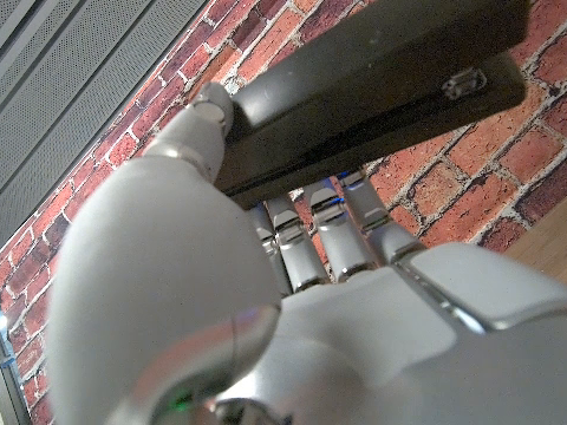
Operator: Estimate depth: the stapler at column 365, row 83. Use cm. Format: JSON
Robot: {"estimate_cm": 10.3}
Operator: Estimate depth: the spot at pixel column 168, row 48. Use cm. Format: JSON
Robot: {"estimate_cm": 133.8}
Operator: Estimate depth: the spot at pixel column 0, row 371. Use cm. Format: JSON
Robot: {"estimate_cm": 121.0}
Operator: Estimate depth: the spot at pixel column 38, row 129. Use cm. Format: JSON
Robot: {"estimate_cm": 114.9}
Operator: Estimate depth: the spot at pixel column 403, row 36. Use cm. Format: JSON
Robot: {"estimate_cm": 9.5}
Operator: Estimate depth: the spot at pixel column 51, row 20. Use cm. Format: JSON
Robot: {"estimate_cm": 97.8}
